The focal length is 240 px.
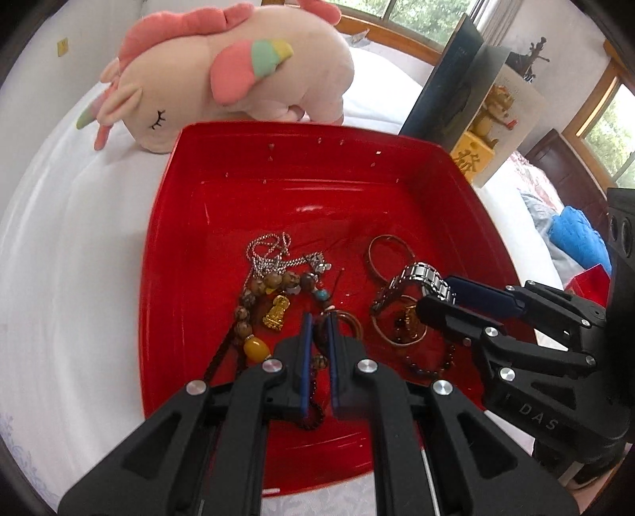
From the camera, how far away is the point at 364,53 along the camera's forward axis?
26.97 inches

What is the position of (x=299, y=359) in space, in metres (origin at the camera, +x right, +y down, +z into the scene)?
(-0.007, 0.037, 0.086)

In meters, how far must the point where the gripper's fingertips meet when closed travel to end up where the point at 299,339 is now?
0.03

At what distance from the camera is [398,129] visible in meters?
0.34

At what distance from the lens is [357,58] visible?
599 millimetres

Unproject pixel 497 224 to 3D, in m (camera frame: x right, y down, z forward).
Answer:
(0.276, -0.056, 0.298)

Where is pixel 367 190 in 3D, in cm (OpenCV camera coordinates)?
(5.2, -7.5, 24.8)

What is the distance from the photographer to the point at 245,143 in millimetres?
178

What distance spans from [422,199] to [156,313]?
0.27 meters

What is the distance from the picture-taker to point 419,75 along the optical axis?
1.31 metres

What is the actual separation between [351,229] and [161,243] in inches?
6.18

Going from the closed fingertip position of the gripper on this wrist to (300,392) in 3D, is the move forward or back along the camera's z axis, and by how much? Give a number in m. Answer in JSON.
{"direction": "back", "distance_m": 0.059}

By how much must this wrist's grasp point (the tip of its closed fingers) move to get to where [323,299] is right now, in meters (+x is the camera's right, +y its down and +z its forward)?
(0.004, -0.008, 0.034)

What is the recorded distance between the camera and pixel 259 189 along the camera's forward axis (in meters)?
0.22

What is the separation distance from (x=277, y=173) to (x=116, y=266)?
0.17 metres

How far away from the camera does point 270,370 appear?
7.7 centimetres

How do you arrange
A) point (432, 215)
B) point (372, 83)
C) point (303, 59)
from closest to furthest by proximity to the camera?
point (303, 59) → point (432, 215) → point (372, 83)

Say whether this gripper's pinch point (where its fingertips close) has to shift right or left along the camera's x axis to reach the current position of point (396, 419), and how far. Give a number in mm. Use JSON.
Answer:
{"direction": "right", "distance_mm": 22}

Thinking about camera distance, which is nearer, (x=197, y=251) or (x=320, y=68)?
(x=197, y=251)

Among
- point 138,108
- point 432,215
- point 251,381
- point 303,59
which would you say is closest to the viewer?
point 251,381

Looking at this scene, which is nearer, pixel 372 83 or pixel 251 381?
pixel 251 381

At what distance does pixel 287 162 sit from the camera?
0.21 metres

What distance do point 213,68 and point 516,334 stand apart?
1.097ft

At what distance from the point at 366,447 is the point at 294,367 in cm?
11.0

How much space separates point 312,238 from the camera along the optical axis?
203 mm

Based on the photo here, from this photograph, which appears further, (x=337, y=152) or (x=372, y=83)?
(x=372, y=83)

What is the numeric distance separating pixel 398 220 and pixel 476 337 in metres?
0.17
